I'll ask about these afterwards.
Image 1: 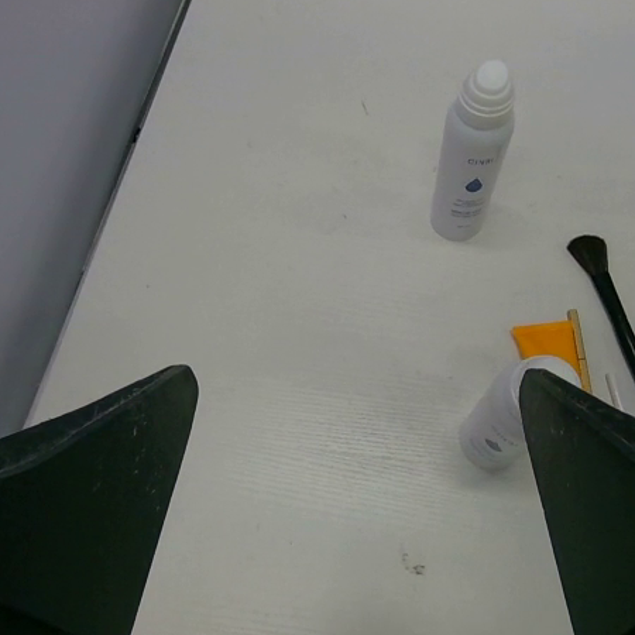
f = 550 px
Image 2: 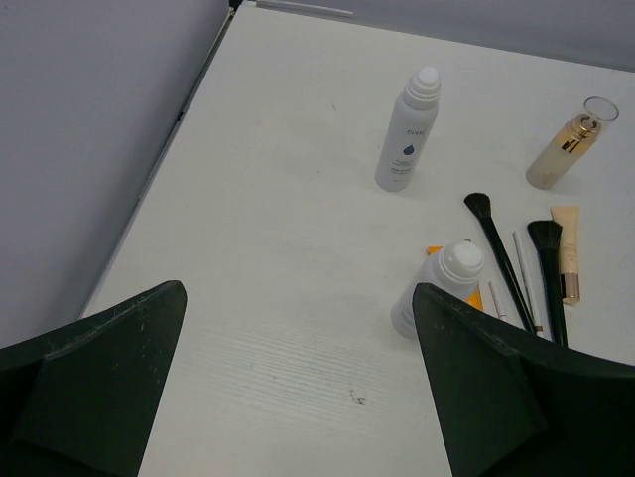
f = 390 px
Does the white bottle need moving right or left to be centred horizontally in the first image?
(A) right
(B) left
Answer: B
